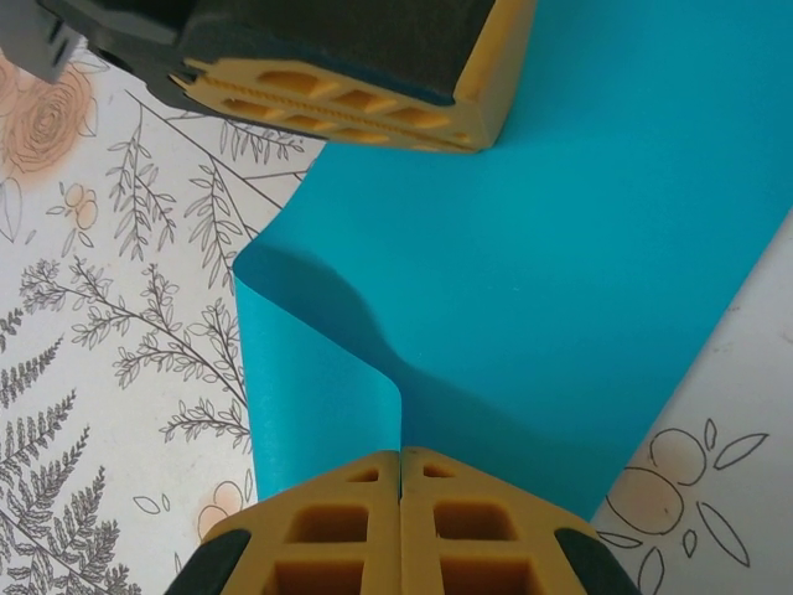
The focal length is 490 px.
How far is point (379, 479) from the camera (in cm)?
7.9
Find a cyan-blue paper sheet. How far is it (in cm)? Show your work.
Position in the image: (502, 309)
Edge pixels: (238, 259), (757, 259)
Size in the image = 757 − 238 = 519 px
Real size ≈ 11.4 cm
Depth = focal length × real size / size in the image = 490 × 11.4 / 519 = 10.8 cm
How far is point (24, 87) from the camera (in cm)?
18.1
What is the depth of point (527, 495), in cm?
7.3
